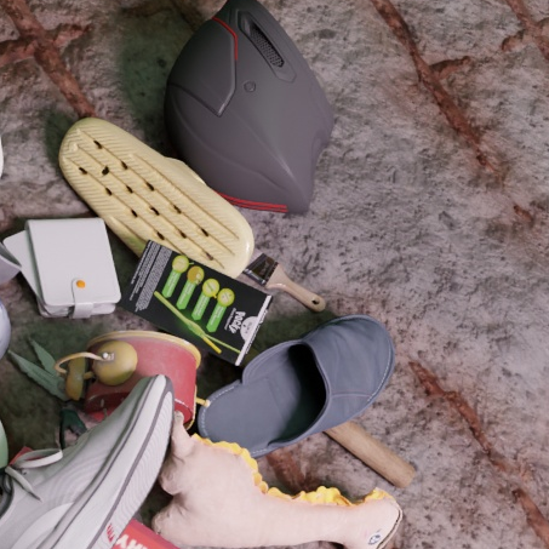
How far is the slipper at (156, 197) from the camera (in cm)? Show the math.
Opposite edges: (69, 128), (239, 275)
Actual span parallel to the image plane ≈ 25.3 cm
Span in the image = √((239 − 69)² + (275 − 128)²) = 225 px
Focal length ≈ 1110 px
Distance = focal length × actual span / span in the image = 1110 × 25.3 / 225 = 124.8 cm
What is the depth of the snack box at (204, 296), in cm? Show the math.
Opposite edges: (133, 274), (258, 332)
Actual span parallel to the image plane ≈ 14.6 cm
Span in the image = √((258 − 133)² + (332 − 274)²) = 138 px
Distance = focal length × actual span / span in the image = 1110 × 14.6 / 138 = 117.4 cm
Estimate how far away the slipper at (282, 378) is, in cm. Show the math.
Opposite edges: (196, 432), (393, 343)
Actual span parallel to the image plane ≈ 22.9 cm
Span in the image = √((393 − 196)² + (432 − 343)²) = 216 px
Distance = focal length × actual span / span in the image = 1110 × 22.9 / 216 = 117.7 cm
